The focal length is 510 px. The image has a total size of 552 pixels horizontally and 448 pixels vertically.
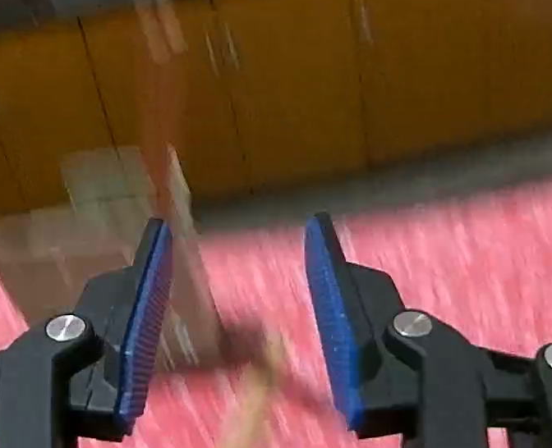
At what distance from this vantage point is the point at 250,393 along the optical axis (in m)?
0.342

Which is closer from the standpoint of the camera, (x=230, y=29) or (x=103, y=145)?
(x=230, y=29)

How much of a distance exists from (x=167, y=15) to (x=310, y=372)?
46.03 inches

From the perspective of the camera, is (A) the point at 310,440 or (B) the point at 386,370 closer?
(B) the point at 386,370

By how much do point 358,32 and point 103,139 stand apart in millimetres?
819

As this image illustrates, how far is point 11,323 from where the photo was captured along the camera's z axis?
42.0cm

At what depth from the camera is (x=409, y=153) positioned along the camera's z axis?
158.2 cm

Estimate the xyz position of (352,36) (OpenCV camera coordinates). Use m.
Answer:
(0.222, -0.518, 1.342)

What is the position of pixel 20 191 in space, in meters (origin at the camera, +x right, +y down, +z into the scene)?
(-0.848, -0.076, 1.544)

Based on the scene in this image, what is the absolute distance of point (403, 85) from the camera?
1.442 meters

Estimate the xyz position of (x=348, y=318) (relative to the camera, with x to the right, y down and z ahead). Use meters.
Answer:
(0.013, 0.017, 0.088)

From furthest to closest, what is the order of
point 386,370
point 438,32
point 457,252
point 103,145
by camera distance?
point 103,145
point 438,32
point 457,252
point 386,370

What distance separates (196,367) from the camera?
35.5 centimetres

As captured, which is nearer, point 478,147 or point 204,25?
point 204,25

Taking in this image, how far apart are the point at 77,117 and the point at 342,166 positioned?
83.0 centimetres

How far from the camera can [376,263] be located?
43.6cm

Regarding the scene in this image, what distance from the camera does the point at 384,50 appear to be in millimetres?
1373

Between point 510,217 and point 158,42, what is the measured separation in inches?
44.28

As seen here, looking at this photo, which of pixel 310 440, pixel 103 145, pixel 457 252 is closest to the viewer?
pixel 310 440

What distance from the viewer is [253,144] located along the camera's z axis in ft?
4.950

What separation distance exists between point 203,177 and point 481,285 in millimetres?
1252

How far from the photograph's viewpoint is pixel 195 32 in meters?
1.295

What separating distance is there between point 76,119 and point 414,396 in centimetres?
150.8
